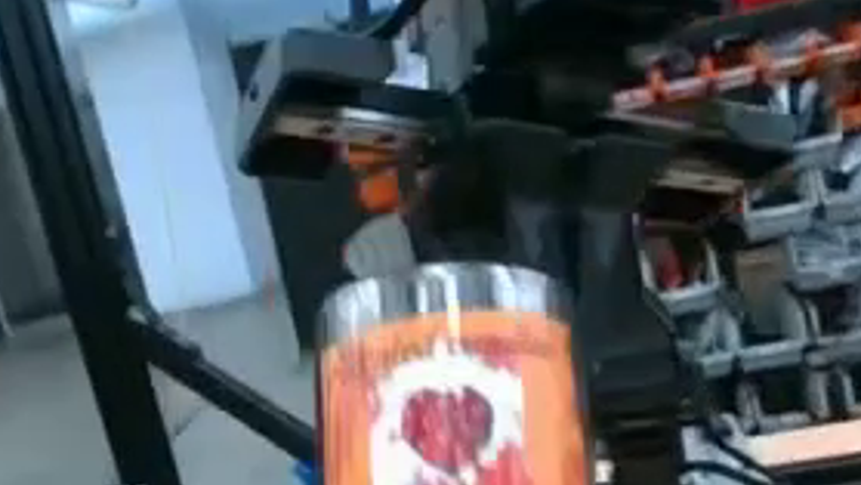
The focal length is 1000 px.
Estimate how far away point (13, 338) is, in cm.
537.6
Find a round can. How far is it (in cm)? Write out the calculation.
Position in the image: (455, 446)
Endpoints: (324, 452), (585, 427)
Size in pixels = √((585 - 324)² + (452 - 427)²) = 262 px
Actual size ≈ 6.7 cm
Depth = focal length × actual size / size in pixels = 1000 × 6.7 / 262 = 25.6 cm
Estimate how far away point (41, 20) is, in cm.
69.2
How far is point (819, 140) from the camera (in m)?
2.249
